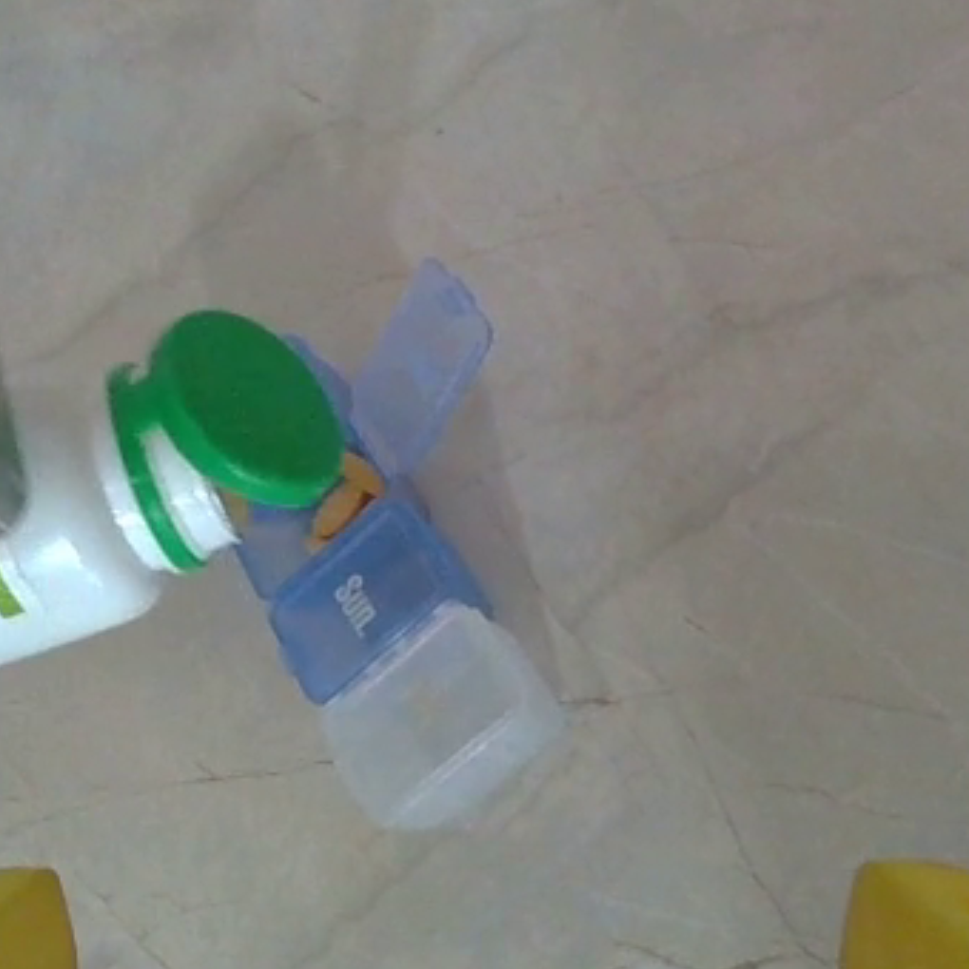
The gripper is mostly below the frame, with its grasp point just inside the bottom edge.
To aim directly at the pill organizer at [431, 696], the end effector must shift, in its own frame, down.
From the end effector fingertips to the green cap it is 121 millimeters.
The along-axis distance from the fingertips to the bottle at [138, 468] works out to 102 millimeters.
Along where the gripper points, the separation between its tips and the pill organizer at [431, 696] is 110 millimeters.
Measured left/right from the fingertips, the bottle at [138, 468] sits 53 millimeters to the left.
